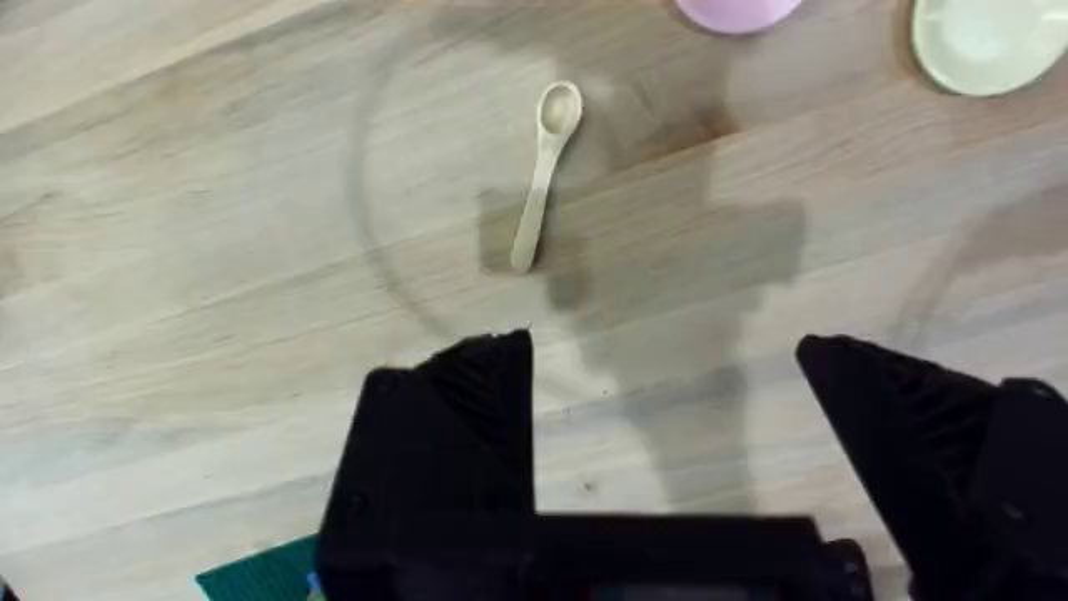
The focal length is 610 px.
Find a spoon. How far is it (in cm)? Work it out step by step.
Location: (561, 99)
Opposite edges: (510, 258), (569, 82)
Span in pixels = sqrt((569 - 510)^2 + (258 - 82)^2) = 186 px
Actual span ≈ 10.6 cm
Distance from the camera = focal length * actual span / span in pixels = 610 * 10.6 / 186 = 34.8 cm
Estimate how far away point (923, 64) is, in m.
0.313
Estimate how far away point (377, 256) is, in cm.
37.7
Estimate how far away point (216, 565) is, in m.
0.468
